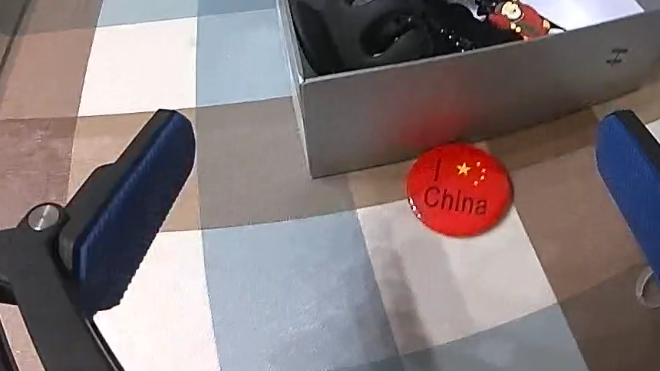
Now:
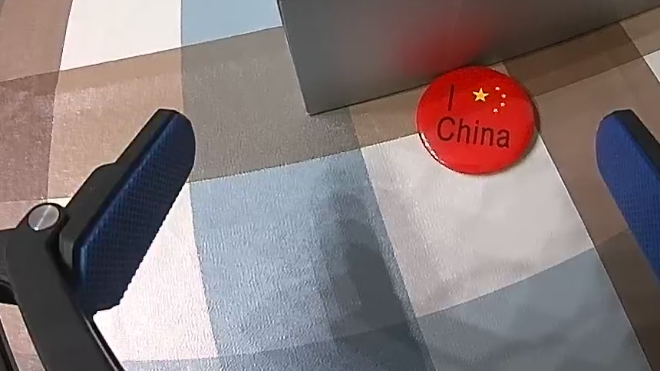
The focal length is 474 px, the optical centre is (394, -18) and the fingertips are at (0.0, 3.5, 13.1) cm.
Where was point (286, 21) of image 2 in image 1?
[303, 103]
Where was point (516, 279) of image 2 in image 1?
[490, 325]
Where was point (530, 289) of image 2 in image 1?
[504, 334]
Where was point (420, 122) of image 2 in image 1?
[409, 189]
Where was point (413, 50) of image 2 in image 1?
[407, 128]
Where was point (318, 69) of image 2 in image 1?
[325, 141]
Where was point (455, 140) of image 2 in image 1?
[439, 206]
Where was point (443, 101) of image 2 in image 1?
[430, 172]
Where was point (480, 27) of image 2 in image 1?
[467, 110]
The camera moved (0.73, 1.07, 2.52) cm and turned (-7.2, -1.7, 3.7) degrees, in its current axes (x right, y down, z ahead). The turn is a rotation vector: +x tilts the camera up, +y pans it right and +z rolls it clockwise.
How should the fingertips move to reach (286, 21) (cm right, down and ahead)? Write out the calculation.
Same point in image 1: (303, 103)
Lens distortion: small
With the camera's turn undone = (303, 103) rotated by (7.2, 1.7, -3.7) degrees = (325, 46)
Disparity in x = 325 - 286 = 39 px
Pixels from centre = 325 - 394 = -69 px
Depth = (focal length × move right - pixels from centre × move ahead) / disparity = (474 × 0.73 - (-69) × 2.52) / 39 = (346.02 - (-173.88)) / 39 = 519.9 / 39 = 13.3 cm
Right of the camera = (x - centre x) × depth / focal length = (286 - 394) × 13.3 / 474 = -3.0 cm
Down from the camera = (y - centre y) × depth / focal length = (21 - (-18)) × 13.3 / 474 = 1.1 cm
From the fingertips = (right, down, depth) - fingertips = (-3.0, 1.1, 13.3) - (0.0, 3.5, 13.1) = (-3.0, -2.4, 0.2) cm
Between the fingers? no
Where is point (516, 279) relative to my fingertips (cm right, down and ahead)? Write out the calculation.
Same point in image 1: (490, 325)
Lens distortion: too large to triangulate
Depth ≈ 12.8 cm
Right of the camera ≈ 4.0 cm
Down from the camera ≈ 9.6 cm
From the fingertips = (right, down, depth) - fingertips = (4.0, 9.6, 12.8) - (0.0, 3.5, 13.1) = (4.0, 6.1, -0.3) cm
Between the fingers? no
